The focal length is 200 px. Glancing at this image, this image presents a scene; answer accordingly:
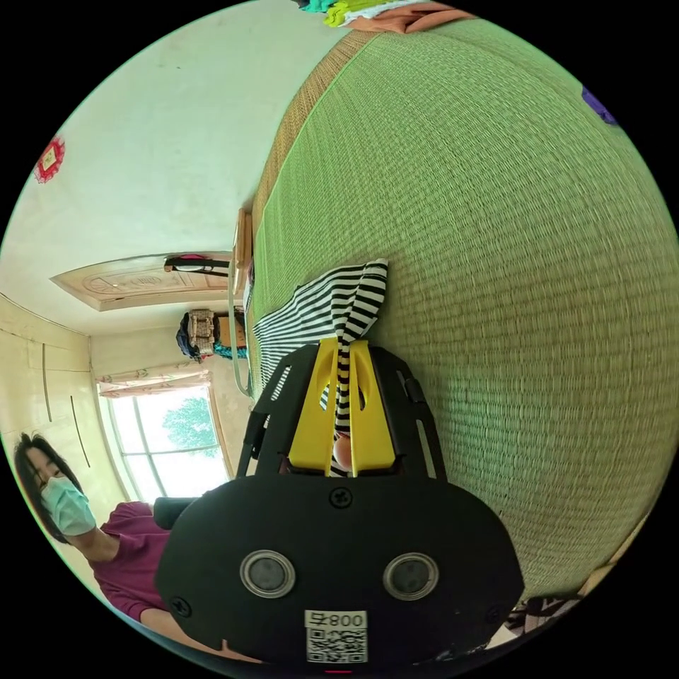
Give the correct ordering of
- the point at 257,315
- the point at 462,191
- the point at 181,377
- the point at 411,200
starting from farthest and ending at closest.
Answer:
the point at 181,377 → the point at 257,315 → the point at 411,200 → the point at 462,191

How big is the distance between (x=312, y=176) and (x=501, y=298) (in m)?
0.371

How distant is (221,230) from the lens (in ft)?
3.330

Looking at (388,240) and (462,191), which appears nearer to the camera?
(462,191)

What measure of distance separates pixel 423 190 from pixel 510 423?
177 millimetres

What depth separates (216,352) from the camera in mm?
2653

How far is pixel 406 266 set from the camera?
15.0cm

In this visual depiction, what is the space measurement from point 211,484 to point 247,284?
4414 mm

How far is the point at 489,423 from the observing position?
0.102m

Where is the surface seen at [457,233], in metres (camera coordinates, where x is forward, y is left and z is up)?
(0.107, -0.078, 0.075)

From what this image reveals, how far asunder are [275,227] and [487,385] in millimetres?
600

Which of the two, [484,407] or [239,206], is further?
[239,206]

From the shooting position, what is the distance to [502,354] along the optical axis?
9.4 cm

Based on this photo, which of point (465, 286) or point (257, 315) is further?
point (257, 315)

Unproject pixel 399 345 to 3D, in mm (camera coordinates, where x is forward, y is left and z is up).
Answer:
(167, -50, 0)

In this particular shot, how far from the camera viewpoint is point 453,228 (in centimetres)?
10.8

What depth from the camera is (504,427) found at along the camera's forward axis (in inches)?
3.63

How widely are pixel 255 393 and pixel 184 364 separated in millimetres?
2713

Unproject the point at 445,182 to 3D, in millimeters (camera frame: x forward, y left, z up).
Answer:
(102, -76, 118)

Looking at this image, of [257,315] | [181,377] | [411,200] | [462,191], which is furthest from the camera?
[181,377]

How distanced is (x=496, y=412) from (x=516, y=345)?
0.044 m

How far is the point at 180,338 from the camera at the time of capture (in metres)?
2.140

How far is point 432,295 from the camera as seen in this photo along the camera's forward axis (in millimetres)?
133
